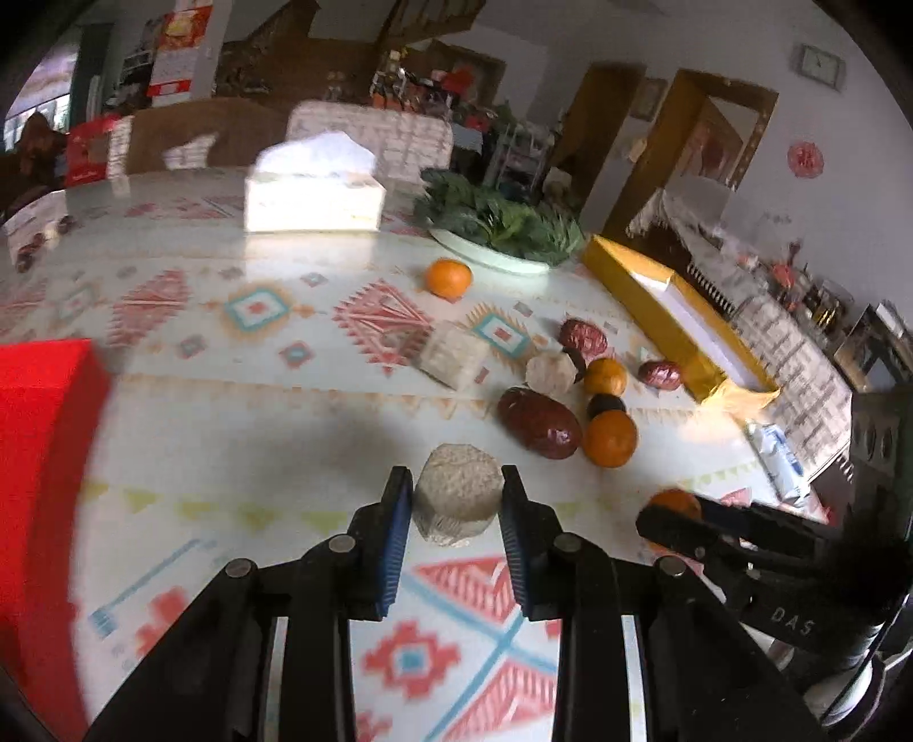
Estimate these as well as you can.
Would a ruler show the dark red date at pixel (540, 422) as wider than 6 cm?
No.
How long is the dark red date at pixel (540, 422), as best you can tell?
Approx. 5.1 cm.
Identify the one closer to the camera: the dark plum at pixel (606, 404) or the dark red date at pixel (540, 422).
The dark red date.
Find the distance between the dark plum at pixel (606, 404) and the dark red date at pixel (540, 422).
Approx. 6.5 cm.
